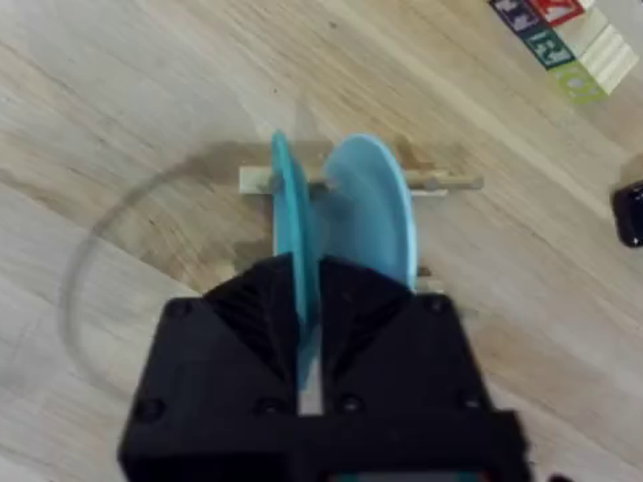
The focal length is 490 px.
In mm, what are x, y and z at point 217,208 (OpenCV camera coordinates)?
(-61, -19, 286)

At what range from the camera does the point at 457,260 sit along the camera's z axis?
0.326 m

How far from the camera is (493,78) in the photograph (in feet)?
1.036

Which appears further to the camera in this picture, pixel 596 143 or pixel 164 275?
pixel 596 143

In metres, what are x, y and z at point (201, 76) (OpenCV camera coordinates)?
(-0.068, -0.093, 0.275)

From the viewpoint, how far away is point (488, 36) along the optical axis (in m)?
0.312

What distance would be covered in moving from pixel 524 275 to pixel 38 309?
0.999ft

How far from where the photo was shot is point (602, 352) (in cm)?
36.0

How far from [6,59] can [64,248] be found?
0.342 ft

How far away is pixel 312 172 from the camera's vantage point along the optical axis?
0.295 metres

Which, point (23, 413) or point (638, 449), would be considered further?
point (638, 449)

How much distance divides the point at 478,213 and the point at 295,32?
0.162 metres

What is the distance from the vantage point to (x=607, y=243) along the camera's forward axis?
350 millimetres

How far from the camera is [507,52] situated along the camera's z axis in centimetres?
31.6

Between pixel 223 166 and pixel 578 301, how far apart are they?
0.856ft

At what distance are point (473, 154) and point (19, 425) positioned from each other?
1.043 feet

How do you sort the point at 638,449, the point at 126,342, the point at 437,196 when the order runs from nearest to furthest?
the point at 126,342 < the point at 437,196 < the point at 638,449

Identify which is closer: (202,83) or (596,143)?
(202,83)

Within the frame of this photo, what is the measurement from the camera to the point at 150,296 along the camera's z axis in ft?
0.928

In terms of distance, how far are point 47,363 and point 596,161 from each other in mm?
372

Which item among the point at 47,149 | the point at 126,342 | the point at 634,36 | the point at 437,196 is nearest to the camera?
the point at 47,149

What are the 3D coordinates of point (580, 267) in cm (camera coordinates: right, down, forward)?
(18.0, 1.8, 34.8)

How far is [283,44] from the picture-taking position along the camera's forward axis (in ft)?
0.930
